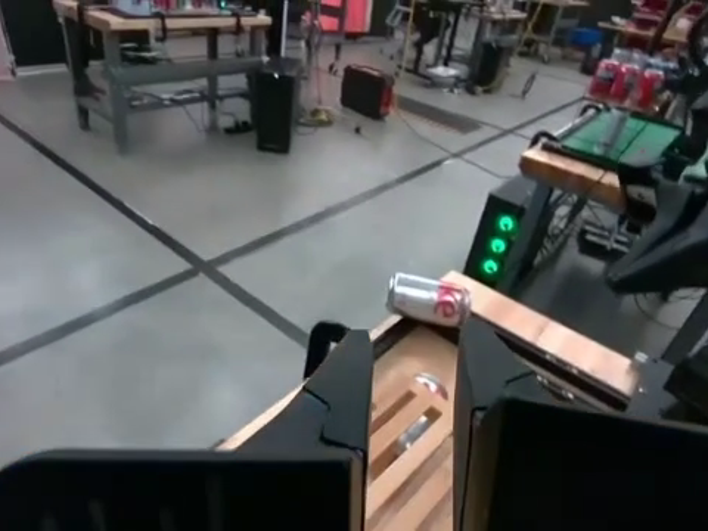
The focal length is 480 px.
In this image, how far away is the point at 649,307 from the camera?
2312 millimetres

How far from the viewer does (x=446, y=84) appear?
5.28 metres

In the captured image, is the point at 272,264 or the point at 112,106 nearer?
the point at 272,264

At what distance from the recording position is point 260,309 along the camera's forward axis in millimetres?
2035

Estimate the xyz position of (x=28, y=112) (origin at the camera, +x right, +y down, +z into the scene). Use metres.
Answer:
(-2.434, -1.144, 3.423)

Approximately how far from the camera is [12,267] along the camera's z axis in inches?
78.55

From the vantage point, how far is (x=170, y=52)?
350.2cm

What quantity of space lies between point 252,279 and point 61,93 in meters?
2.96

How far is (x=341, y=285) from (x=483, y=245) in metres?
0.69

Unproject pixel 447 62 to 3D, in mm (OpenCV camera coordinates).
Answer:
(1047, -2279, 5431)

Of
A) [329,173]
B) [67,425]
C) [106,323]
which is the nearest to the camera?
[67,425]

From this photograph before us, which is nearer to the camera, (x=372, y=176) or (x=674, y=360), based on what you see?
(x=674, y=360)

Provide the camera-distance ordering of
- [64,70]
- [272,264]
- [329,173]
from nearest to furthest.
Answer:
[272,264] < [329,173] < [64,70]

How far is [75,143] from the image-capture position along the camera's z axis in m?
3.09

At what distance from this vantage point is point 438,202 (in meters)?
3.14

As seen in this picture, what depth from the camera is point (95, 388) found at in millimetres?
1561

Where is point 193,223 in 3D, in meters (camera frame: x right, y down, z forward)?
(-0.855, -0.225, 2.510)

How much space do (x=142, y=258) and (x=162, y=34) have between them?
5.221ft

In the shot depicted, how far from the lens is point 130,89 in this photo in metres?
3.23

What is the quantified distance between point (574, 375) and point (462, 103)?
4.86 metres

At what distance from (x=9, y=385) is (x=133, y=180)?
1.58 meters

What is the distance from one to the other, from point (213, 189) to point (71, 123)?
141.7cm

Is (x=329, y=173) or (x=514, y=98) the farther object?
(x=514, y=98)
